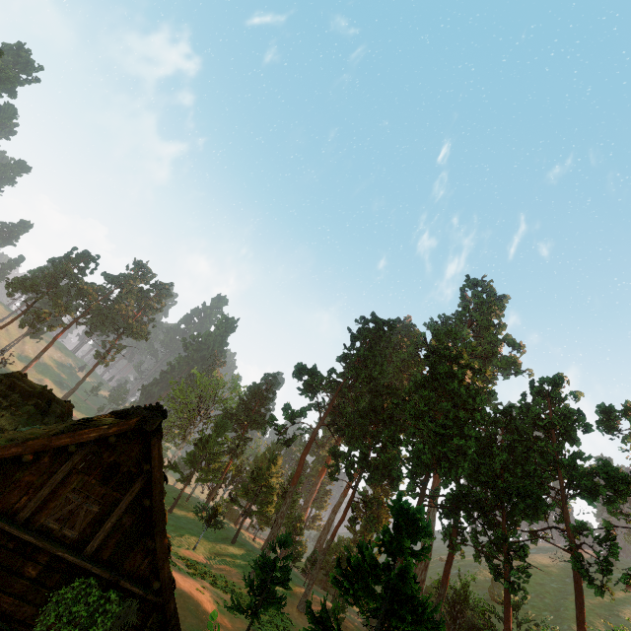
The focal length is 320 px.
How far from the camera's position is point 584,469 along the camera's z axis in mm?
30625

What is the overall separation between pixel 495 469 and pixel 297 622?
21752mm

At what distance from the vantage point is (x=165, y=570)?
9.86 meters

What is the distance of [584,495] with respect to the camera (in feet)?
85.6

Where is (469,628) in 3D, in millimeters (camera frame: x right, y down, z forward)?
(15742, 31936, 32188)

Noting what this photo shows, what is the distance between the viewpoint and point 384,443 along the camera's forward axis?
103 feet

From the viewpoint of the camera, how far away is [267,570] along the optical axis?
20344 mm

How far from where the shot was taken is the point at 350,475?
32.0 meters

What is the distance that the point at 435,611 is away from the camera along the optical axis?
31.7 ft

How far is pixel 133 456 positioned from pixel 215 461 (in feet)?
136

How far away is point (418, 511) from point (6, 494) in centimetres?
1273

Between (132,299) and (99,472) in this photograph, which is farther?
(132,299)

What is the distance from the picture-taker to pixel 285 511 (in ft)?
114

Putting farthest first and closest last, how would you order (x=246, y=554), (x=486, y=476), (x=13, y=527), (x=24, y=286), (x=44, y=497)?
(x=24, y=286)
(x=246, y=554)
(x=486, y=476)
(x=44, y=497)
(x=13, y=527)

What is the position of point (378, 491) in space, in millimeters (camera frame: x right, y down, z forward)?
(10387, 29198, 52344)

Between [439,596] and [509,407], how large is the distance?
17.9m

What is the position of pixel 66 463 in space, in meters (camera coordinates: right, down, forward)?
(-7.51, 4.48, 9.52)

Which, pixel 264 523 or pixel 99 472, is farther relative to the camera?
pixel 264 523

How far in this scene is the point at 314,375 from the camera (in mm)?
43188

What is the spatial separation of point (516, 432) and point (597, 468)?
664 centimetres

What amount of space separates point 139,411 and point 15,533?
404cm

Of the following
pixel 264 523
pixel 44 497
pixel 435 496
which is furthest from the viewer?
pixel 264 523

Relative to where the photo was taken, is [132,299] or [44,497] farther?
[132,299]
